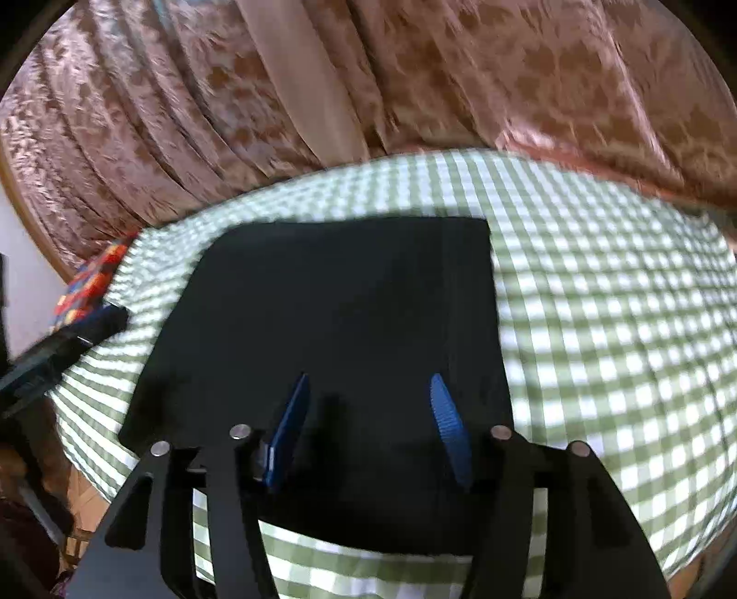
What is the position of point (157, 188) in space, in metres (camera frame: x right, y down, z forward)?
(-0.450, -0.259, 0.442)

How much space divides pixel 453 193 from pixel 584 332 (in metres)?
0.225

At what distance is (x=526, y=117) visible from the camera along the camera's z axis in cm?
29.7

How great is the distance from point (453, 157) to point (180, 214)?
1.945 feet

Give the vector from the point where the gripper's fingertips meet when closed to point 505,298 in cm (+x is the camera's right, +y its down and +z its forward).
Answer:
(11.1, -4.5, 8.3)

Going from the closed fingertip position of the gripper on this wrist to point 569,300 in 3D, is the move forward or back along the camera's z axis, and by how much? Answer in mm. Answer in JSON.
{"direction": "forward", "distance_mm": 66}

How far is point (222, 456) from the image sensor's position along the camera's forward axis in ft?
0.205

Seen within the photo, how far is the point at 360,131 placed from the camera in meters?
0.384

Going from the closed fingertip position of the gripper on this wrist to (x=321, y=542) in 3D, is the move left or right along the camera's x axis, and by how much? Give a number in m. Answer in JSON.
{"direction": "left", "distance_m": 0.029}

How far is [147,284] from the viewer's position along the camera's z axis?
0.409 metres

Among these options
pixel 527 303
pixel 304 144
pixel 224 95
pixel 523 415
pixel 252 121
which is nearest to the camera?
pixel 523 415

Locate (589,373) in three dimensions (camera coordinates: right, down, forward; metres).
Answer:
(0.161, 0.047, 0.154)

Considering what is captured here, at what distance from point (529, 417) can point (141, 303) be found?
21.31 inches

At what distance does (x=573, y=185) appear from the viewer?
0.282 metres

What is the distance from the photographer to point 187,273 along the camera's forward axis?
1.206 ft

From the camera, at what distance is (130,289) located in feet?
1.435

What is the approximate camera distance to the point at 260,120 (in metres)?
0.362

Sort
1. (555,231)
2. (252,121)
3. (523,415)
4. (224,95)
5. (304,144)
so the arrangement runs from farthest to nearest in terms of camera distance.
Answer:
(304,144) → (252,121) → (224,95) → (555,231) → (523,415)

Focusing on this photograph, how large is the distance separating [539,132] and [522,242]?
0.764 feet

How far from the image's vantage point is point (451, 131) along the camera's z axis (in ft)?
1.238

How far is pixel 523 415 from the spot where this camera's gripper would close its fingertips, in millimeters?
107

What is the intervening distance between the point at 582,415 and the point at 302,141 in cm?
51.4

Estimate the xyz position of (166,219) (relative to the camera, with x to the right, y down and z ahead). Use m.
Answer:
(-0.492, -0.219, 0.538)

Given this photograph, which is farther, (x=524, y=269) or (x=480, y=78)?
(x=480, y=78)

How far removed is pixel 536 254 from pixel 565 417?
15.7 cm

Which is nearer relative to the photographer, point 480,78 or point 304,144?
point 480,78

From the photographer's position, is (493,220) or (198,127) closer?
(493,220)
